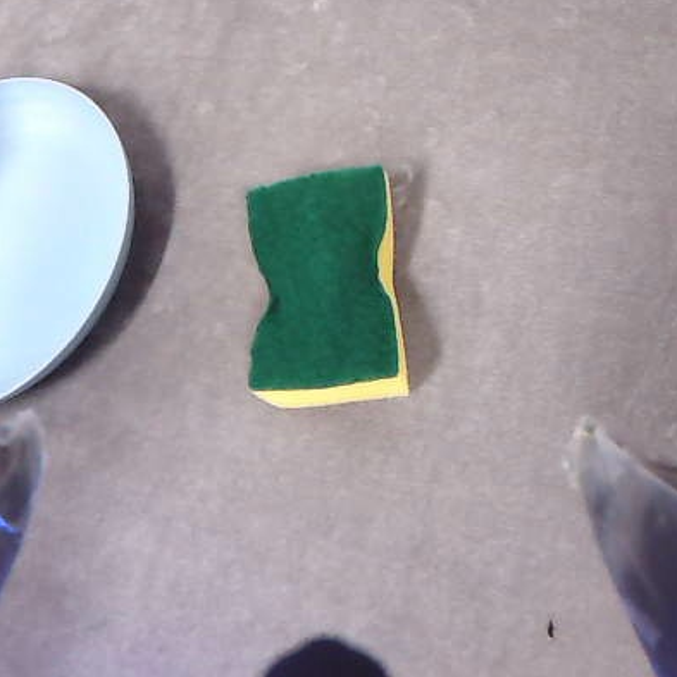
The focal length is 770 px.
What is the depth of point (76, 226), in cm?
42.9
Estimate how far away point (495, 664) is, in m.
0.296
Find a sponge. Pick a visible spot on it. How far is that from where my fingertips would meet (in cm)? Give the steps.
Where the fingertips would meet: at (312, 440), depth: about 13.4 cm
Sponge: at (328, 340), depth: about 32.9 cm
Ahead = object depth - fingertip depth = 32.9 - 13.4 = 19.5 cm
Right of the fingertips: about 0.6 cm
Down from the fingertips: about -0.5 cm
Straight-line distance = sqrt(ahead^2 + right^2 + down^2) = sqrt(19.5^2 + 0.6^2 + (-0.5)^2) = 19.5 cm
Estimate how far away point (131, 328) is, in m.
0.403
